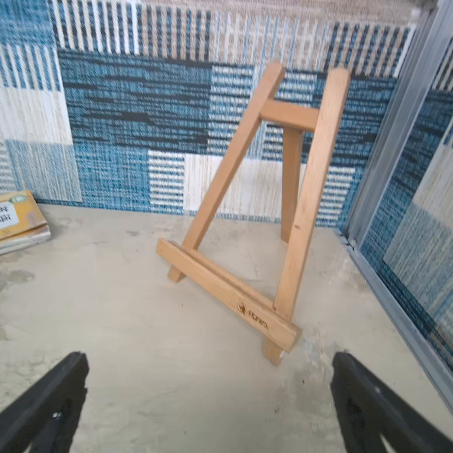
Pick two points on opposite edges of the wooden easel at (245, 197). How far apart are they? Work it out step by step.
Physical size ≈ 24.7 cm
Edge pixels: (225, 304), (272, 62)
Size in the image = √((272 - 225)² + (304 - 62)²) = 247 px
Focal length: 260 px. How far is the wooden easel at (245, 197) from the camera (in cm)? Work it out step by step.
Distance = focal length × physical size / size in the image = 260 × 24.7 / 247 = 26.0 cm
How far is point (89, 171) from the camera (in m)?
0.506
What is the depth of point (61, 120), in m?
0.465
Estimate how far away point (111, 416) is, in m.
0.219
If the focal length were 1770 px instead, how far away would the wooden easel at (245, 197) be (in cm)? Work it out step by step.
Distance = focal length × physical size / size in the image = 1770 × 24.7 / 247 = 177.0 cm
